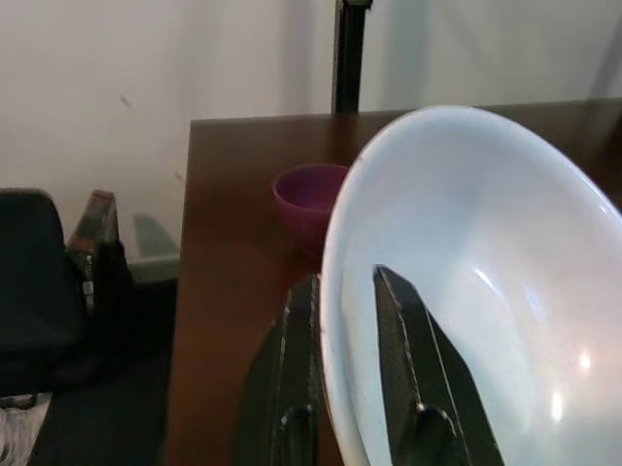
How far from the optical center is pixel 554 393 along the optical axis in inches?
5.87

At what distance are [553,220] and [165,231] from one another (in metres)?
1.014

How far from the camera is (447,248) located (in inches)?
6.27

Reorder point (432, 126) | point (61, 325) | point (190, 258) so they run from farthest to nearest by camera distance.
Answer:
point (61, 325)
point (190, 258)
point (432, 126)

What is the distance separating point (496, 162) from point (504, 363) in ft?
0.255

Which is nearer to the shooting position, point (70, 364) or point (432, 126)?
point (432, 126)

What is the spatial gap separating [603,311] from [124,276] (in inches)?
38.00

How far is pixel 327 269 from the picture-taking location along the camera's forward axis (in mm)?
90

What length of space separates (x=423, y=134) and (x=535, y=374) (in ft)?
0.336

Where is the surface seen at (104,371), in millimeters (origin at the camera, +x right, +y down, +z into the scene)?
(-466, 309, 874)

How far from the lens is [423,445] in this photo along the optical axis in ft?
0.222

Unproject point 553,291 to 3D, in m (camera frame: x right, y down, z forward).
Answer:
(0.099, 0.025, 0.163)

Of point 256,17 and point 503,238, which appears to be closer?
point 503,238

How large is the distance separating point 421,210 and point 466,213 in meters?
0.025

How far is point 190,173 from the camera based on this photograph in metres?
0.477

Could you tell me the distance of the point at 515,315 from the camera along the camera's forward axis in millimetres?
162

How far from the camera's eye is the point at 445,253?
15.9 centimetres

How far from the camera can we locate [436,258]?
0.156 m

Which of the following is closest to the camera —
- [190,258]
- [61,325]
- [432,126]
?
[432,126]

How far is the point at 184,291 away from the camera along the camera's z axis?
12.24 inches

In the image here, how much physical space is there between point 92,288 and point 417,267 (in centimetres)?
77.4

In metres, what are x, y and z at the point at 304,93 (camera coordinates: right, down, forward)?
(-0.023, -0.326, 0.929)

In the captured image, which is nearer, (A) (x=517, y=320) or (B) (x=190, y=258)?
(A) (x=517, y=320)
